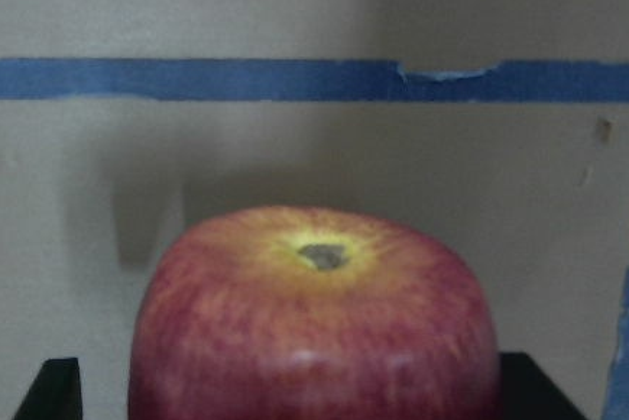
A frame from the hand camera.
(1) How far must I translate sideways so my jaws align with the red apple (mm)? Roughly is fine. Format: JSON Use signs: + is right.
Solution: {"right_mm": 1}
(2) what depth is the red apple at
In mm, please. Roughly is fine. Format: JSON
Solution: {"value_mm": 110}
